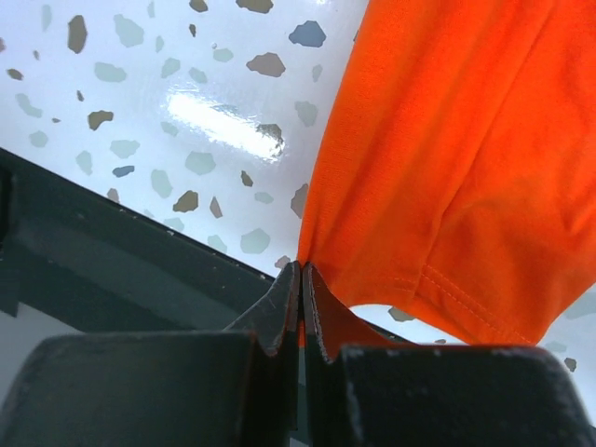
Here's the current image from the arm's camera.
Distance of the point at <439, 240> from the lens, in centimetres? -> It's 20.2cm away.
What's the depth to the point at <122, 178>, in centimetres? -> Roughly 23.4cm.
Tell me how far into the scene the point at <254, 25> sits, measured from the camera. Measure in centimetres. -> Around 19.0cm.
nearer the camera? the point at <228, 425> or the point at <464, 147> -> Looks like the point at <228, 425>.
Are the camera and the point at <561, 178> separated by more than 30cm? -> No
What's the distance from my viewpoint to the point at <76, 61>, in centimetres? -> Depth: 21.5cm.
